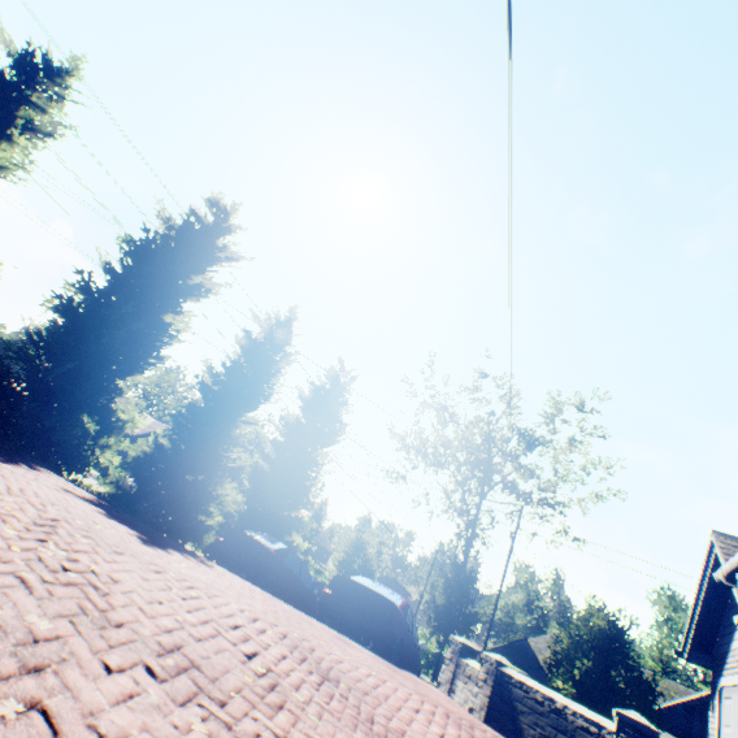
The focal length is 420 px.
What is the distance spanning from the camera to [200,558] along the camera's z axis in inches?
323

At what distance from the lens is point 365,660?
646 centimetres

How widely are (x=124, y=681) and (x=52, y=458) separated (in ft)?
33.6

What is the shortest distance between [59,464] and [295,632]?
9.14 meters

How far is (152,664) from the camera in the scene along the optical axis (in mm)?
2681

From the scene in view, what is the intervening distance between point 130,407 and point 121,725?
12.7 meters

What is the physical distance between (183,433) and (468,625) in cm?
2272

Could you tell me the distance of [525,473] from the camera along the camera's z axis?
35.7 metres

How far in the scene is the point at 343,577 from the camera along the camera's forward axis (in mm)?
9767

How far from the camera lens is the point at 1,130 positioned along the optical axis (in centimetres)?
934

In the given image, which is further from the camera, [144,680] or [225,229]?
[225,229]

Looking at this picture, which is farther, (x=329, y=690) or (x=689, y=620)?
(x=689, y=620)

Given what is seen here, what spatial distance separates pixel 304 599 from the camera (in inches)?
516

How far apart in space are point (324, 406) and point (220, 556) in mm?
11370

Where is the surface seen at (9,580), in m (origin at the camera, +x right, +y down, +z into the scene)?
(-2.30, 1.35, 2.72)

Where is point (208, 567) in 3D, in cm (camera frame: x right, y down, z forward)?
(-282, 347, 748)

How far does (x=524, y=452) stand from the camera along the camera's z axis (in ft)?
109

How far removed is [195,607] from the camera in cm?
425

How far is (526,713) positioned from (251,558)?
7450 millimetres

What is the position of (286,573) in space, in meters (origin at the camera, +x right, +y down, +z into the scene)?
(-2.37, 5.87, 12.24)

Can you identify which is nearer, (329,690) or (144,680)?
(144,680)

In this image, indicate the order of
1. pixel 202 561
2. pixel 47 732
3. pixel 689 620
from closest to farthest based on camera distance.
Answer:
pixel 47 732
pixel 202 561
pixel 689 620

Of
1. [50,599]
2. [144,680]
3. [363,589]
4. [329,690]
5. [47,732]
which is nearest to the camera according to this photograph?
[47,732]
